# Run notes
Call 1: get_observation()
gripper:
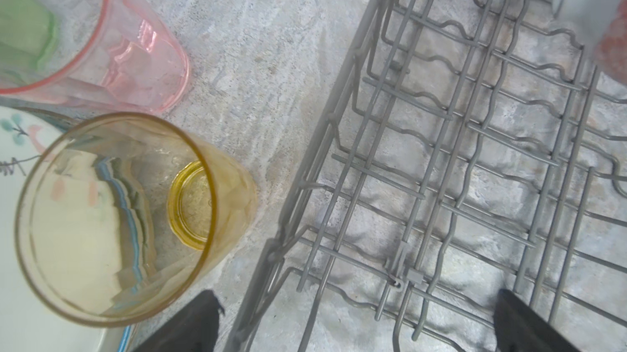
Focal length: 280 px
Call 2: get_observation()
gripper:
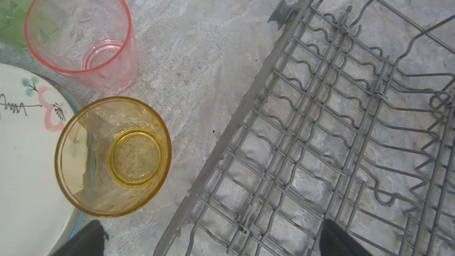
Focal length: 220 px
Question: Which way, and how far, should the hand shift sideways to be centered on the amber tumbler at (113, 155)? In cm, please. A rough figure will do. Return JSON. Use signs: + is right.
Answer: {"right_cm": -11}

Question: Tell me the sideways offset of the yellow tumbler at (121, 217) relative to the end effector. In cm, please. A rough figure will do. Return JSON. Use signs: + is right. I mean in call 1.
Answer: {"right_cm": -14}

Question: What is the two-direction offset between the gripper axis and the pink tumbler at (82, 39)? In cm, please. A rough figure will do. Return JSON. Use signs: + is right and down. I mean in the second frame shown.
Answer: {"right_cm": -15, "down_cm": -3}

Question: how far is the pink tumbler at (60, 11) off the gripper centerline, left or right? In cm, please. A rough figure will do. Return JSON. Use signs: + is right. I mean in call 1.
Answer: {"right_cm": -23}

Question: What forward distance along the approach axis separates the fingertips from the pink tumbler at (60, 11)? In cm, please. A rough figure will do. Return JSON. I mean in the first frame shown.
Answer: {"answer_cm": 19}

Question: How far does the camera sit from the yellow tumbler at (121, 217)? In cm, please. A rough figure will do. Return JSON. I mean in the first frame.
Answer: {"answer_cm": 17}

